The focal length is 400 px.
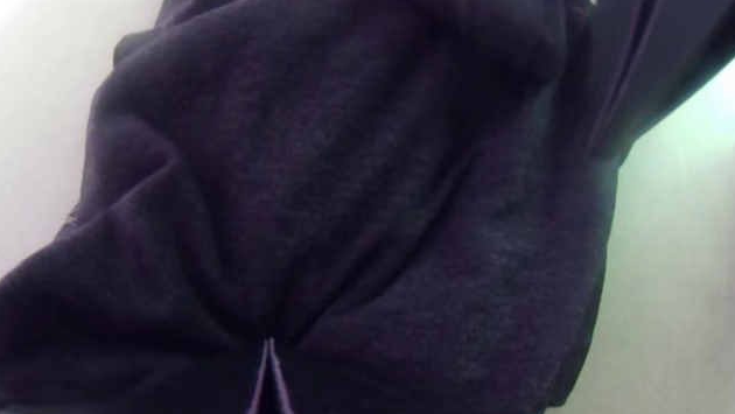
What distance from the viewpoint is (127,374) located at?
0.080 metres

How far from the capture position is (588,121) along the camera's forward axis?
0.131 meters

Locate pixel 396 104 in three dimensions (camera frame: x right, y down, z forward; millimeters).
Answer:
(10, -31, 120)

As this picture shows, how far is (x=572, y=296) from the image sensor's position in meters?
0.109

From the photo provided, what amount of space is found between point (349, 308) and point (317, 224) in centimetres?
2.4

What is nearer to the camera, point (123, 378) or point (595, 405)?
point (123, 378)

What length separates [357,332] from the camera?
0.328ft

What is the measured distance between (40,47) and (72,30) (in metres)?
0.020

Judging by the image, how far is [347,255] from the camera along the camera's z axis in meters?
0.107

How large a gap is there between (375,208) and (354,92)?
0.113 ft

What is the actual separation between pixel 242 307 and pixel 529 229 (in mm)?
85

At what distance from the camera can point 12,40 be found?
144 mm

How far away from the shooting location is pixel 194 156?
105mm

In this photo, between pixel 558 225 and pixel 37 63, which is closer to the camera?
pixel 558 225

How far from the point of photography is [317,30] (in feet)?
0.394

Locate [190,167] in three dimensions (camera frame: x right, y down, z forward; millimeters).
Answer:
(-48, -12, 104)

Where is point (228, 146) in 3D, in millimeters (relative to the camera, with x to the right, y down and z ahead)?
(-38, -18, 108)

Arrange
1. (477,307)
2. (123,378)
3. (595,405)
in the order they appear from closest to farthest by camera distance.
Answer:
1. (123,378)
2. (477,307)
3. (595,405)

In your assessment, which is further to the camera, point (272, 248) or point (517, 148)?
point (517, 148)

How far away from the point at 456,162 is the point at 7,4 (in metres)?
0.276

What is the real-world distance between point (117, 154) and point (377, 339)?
0.089 metres

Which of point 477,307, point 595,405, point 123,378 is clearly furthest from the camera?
point 595,405

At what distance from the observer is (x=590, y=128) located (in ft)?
0.425
